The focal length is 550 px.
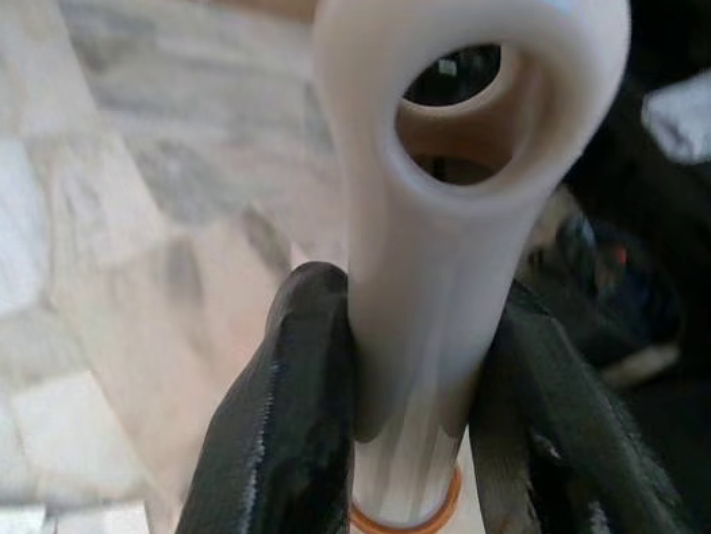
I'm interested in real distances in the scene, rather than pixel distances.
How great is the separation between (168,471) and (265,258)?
0.393 m

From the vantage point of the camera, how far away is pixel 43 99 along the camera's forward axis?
1.001 meters

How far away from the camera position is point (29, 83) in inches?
39.77

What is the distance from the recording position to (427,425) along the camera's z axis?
82mm

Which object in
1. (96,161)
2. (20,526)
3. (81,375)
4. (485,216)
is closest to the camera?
(485,216)

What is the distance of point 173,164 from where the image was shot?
103.7 cm

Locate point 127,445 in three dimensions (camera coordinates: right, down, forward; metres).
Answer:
(-0.305, 0.239, 0.747)

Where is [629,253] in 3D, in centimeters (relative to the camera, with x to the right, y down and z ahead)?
(52.1, -2.6, 103.7)

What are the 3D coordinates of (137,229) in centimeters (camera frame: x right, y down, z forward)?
(-36.5, -6.4, 93.1)

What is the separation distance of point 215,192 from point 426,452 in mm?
1004

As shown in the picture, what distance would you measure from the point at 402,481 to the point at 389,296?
0.141ft

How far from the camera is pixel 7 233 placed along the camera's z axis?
846mm

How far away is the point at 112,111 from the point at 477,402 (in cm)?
112.5

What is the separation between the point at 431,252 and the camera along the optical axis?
6.1cm

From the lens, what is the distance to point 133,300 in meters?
0.862

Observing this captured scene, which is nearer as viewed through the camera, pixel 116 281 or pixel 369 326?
pixel 369 326

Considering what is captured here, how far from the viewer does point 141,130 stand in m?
1.052

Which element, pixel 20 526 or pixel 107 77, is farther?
pixel 107 77

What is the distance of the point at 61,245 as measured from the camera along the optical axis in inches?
34.16

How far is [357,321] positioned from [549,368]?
0.082 ft

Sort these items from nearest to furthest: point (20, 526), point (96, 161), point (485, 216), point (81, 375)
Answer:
1. point (485, 216)
2. point (20, 526)
3. point (81, 375)
4. point (96, 161)

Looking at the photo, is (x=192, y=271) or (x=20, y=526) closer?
(x=20, y=526)

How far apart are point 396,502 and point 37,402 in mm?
779
